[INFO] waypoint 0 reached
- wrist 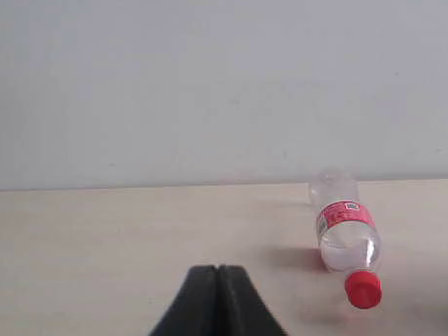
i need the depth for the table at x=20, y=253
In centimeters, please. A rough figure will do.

53

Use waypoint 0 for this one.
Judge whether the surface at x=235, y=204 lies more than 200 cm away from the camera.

No.

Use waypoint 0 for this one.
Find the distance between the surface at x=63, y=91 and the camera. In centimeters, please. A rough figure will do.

63

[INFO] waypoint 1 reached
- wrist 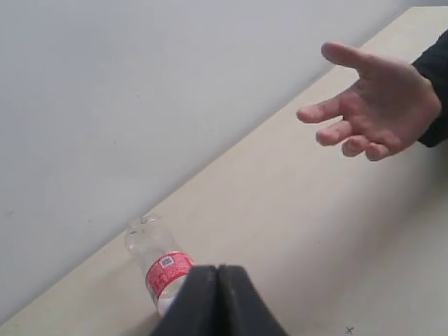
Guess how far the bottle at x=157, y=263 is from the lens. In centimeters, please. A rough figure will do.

55

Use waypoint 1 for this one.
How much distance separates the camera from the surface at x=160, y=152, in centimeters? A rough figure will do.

74

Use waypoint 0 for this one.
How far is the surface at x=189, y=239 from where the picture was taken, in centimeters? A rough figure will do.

57

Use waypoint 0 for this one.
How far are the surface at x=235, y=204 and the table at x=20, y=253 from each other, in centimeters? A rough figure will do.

27

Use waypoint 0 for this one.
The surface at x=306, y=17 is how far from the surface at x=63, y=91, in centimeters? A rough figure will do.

33

